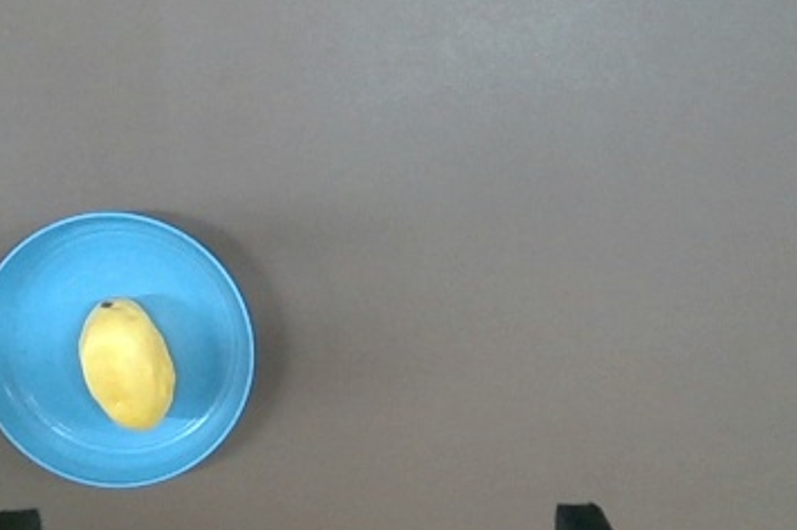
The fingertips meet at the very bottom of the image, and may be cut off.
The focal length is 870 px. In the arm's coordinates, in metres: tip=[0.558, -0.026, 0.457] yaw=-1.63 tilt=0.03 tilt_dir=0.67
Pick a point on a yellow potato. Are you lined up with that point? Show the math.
Yellow potato: at (131, 376)
Going straight down, the gripper lands at: (348, 227)
Offset right in the image ≈ -0.143 m
Offset up in the image ≈ -0.089 m
Image right, in the arm's axes = (cos(yaw), sin(yaw)) = (cos(-1.63), sin(-1.63)) = (-0.059, -0.998)
Image up, in the arm's axes = (-sin(yaw), cos(yaw)) = (0.998, -0.059)
Move = offset right × image right + offset up × image up = -0.143 × (-0.059, -0.998) + (-0.089) × (0.998, -0.059) = (-0.080, 0.148) m
New position = tip + move = (0.558, -0.026) + (-0.080, 0.148) = (0.478, 0.122) m
Length of the move = √((-0.080)² + 0.148²) = 0.168 m
Lined up (within 0.02 m)? 0.168 ≥ 0.02, so no
